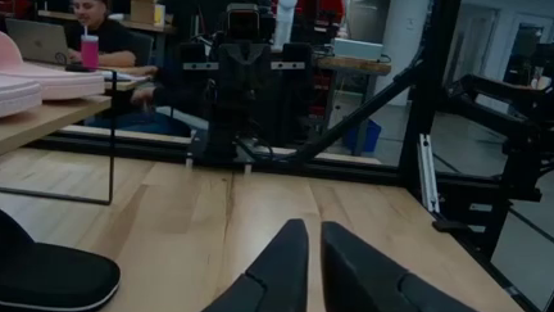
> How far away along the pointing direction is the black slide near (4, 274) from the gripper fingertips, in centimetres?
That'd be 21.3 cm.
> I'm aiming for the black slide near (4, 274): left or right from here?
From what I can see, left.
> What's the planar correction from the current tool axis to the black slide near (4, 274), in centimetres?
Shift 25.1 cm to the left and 15.4 cm down.
